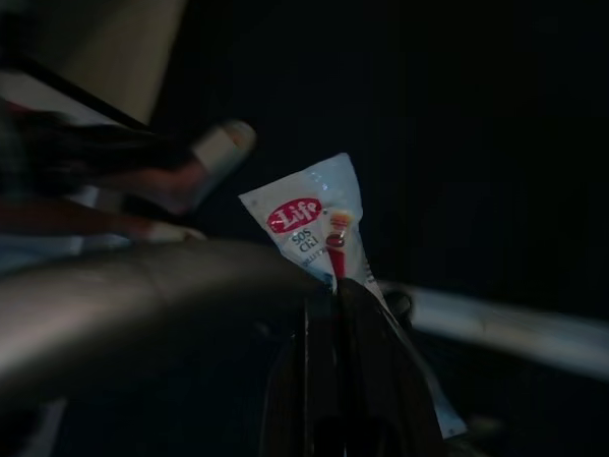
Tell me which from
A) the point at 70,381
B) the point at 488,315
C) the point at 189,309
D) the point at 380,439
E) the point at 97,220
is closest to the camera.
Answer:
the point at 380,439

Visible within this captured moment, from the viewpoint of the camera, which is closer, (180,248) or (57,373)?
(57,373)

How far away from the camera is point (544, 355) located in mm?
662

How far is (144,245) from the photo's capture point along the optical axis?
0.540 feet

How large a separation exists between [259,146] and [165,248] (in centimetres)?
89.4

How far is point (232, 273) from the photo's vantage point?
0.161 meters

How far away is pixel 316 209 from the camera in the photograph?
0.484ft

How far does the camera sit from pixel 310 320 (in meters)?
0.090

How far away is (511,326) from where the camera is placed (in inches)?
27.14

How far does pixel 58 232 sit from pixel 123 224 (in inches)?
5.04

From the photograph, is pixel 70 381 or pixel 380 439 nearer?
pixel 380 439

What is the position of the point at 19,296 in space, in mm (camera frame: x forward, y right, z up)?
(112, -79, -19)

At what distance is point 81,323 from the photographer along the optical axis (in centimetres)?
11.2

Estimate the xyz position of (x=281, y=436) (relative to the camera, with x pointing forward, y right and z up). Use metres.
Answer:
(0.069, -0.004, -0.035)

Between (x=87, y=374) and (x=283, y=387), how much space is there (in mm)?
100

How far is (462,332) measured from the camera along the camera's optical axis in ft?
2.373

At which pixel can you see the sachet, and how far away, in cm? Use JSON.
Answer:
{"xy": [313, 216], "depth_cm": 14.6}
